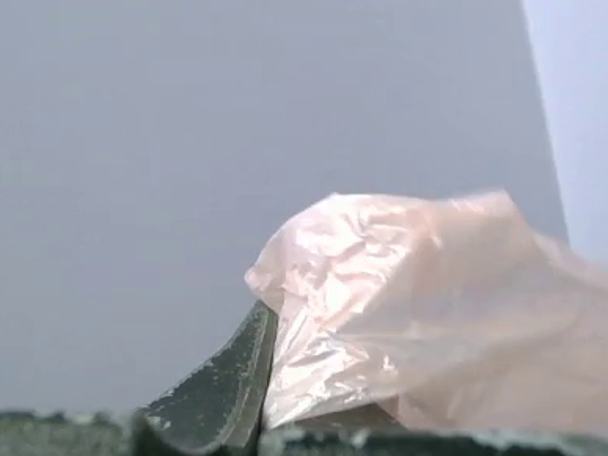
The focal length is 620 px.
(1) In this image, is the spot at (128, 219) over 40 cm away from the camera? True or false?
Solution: True.
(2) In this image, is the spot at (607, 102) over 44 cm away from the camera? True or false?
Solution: True.
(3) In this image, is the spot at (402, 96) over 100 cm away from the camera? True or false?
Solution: False.
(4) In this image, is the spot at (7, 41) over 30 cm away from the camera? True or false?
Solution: True.
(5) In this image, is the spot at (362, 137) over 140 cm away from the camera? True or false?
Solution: False.
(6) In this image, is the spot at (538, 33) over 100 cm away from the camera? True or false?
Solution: False.
